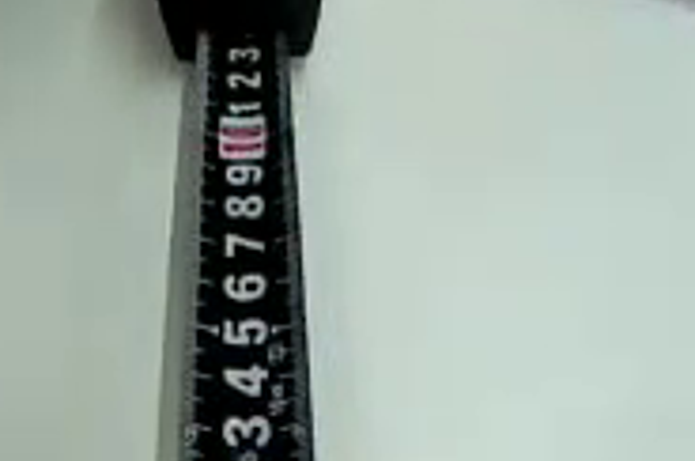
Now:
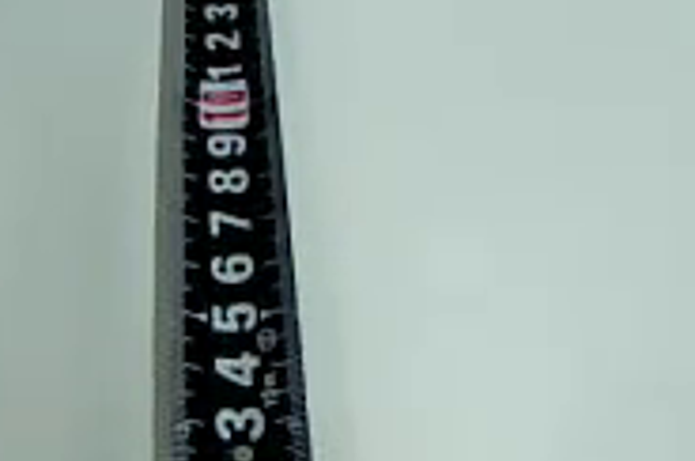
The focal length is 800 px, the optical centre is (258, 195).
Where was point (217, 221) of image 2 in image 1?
moved
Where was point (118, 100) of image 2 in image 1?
out of view
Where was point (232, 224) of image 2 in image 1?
moved
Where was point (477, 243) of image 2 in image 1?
out of view
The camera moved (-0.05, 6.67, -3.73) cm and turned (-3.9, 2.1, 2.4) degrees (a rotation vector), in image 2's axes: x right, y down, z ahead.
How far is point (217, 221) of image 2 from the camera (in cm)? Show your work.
Match in image 1: it moved, so can't triangulate
Depth ≈ 15.1 cm
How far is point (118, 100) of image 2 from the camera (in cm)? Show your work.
Match in image 1: out of view, so can't triangulate
Depth ≈ 18.6 cm
